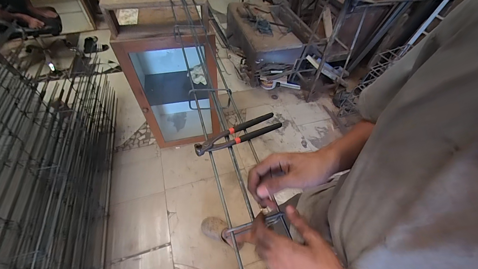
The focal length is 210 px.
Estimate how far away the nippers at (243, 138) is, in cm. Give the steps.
Edge pixels: (195, 153), (279, 122)
Actual size ≈ 21.0 cm
Apparent size = √((279 − 195)² + (153 − 122)²) = 90 px
Depth = focal length × actual size / apparent size = 210 × 21.0 / 90 = 49.0 cm
